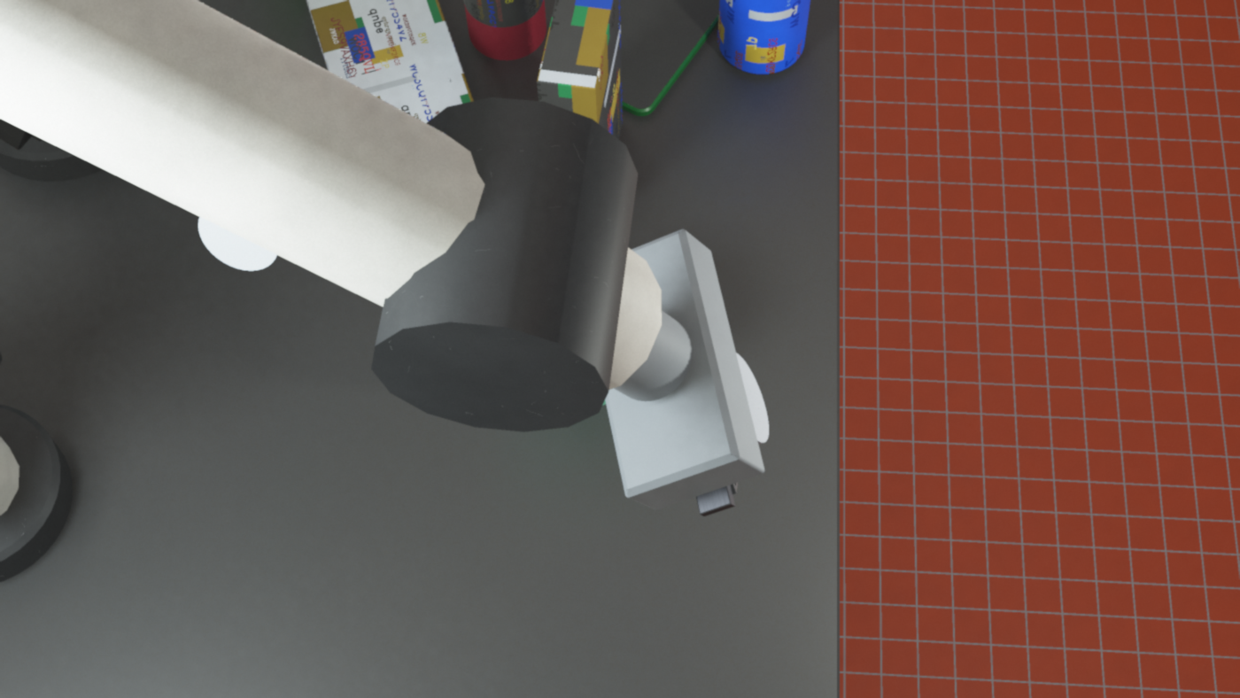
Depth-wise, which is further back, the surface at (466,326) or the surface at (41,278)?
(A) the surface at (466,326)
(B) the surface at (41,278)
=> (B) the surface at (41,278)
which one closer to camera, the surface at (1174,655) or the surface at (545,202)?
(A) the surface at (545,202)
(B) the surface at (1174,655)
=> (A) the surface at (545,202)
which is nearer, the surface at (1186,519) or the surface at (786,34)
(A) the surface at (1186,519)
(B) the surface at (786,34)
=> (B) the surface at (786,34)
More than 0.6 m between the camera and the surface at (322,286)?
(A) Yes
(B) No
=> (A) Yes
